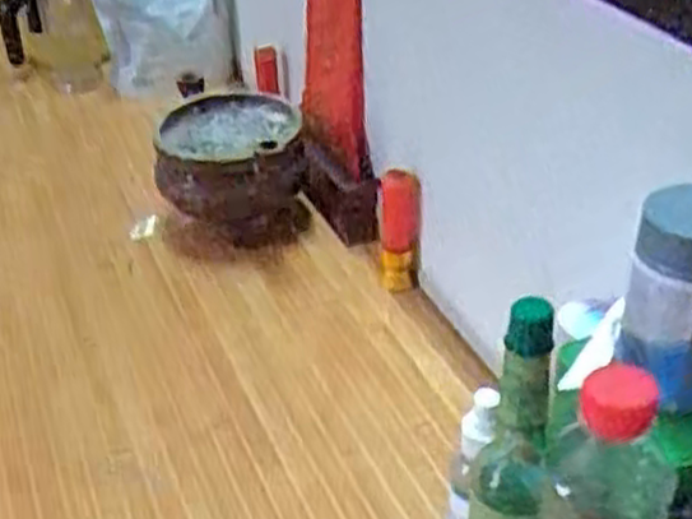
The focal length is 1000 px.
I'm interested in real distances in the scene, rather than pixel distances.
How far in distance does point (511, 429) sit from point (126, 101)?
839mm

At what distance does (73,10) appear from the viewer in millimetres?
1252

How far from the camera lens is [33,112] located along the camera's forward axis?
1.68m

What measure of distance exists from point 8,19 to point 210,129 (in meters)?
0.53

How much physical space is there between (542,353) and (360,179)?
1.771 ft

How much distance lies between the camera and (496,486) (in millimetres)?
545

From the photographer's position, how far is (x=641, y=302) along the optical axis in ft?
1.65

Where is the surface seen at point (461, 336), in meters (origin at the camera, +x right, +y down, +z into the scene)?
(0.109, 0.073, 0.961)

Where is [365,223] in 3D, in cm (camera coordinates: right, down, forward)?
(2.0, -3.8, 109.5)

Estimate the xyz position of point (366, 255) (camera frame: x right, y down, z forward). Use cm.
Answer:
(1.9, -0.3, 95.1)

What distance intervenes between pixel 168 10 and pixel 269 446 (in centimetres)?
66.3

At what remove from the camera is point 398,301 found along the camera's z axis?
3.066 ft

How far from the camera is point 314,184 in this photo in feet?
3.34

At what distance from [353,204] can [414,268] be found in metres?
0.14

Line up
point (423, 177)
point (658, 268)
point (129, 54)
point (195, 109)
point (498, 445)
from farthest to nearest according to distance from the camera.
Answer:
1. point (129, 54)
2. point (195, 109)
3. point (423, 177)
4. point (498, 445)
5. point (658, 268)

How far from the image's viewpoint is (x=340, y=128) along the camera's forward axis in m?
1.03

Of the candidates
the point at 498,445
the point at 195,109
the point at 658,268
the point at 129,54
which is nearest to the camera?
the point at 658,268

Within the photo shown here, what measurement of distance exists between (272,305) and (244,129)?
0.19 m

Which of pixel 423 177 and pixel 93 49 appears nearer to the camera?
pixel 423 177

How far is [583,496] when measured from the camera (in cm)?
51.9

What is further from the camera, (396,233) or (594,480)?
(396,233)

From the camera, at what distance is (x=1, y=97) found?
1661 mm

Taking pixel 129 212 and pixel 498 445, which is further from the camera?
pixel 129 212
